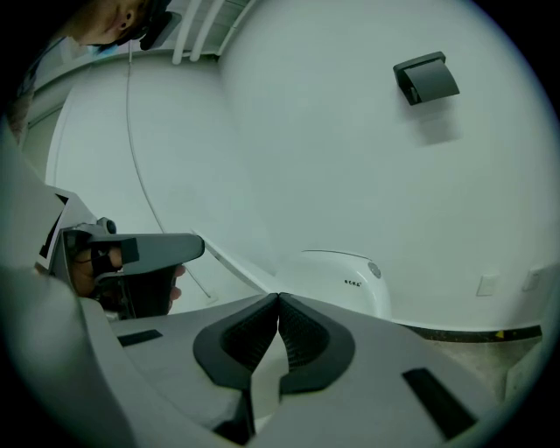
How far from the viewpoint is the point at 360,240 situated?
52.5 cm

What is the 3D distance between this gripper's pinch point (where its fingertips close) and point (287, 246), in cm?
84.2

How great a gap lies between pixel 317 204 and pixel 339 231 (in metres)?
0.174

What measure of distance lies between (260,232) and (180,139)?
0.915m

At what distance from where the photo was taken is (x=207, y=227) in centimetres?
79.0

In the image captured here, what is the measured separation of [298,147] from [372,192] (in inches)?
15.99

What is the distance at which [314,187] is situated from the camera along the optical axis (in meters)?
0.622

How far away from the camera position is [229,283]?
822 millimetres

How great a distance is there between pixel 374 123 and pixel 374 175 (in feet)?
0.611

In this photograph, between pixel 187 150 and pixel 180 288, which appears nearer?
pixel 180 288

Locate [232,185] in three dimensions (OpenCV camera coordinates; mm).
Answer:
(-351, -288, 923)

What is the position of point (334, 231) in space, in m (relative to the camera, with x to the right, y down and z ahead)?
(0.269, 0.032, 0.617)

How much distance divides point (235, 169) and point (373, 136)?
0.905m

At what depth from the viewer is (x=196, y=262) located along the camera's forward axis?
2.341 feet

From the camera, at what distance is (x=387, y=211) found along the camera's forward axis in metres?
0.408

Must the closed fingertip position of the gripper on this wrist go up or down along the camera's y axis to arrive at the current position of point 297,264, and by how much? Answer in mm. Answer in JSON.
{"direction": "down", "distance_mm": 81}

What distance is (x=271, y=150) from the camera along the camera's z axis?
0.746 meters

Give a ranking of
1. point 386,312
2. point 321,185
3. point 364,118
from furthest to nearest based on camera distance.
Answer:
point 321,185 → point 364,118 → point 386,312

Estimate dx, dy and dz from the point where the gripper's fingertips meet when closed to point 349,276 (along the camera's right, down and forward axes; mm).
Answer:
(178, 75, 183)

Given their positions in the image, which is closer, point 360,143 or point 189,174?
point 360,143

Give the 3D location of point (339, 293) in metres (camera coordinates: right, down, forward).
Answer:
(0.163, 0.186, 0.315)

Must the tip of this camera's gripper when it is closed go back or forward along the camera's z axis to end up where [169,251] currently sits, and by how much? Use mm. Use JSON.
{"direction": "back", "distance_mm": 20}

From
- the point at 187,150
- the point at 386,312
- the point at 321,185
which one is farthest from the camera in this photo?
the point at 187,150

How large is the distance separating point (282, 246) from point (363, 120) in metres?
0.878

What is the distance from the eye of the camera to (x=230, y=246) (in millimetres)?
871

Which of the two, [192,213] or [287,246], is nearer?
[192,213]

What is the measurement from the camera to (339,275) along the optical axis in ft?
1.024
